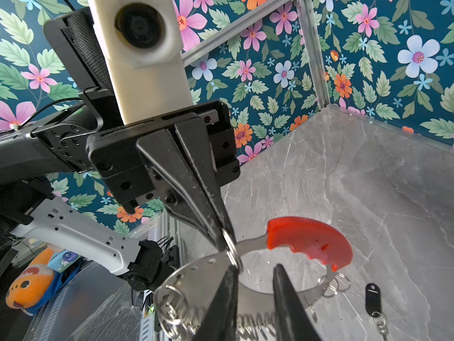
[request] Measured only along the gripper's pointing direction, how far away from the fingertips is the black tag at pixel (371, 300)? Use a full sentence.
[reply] Projected onto the approach axis, the distance from the fingertips to the black tag at pixel (371, 300) comes to 5.1 inches.
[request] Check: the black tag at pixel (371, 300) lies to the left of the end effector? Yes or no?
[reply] no
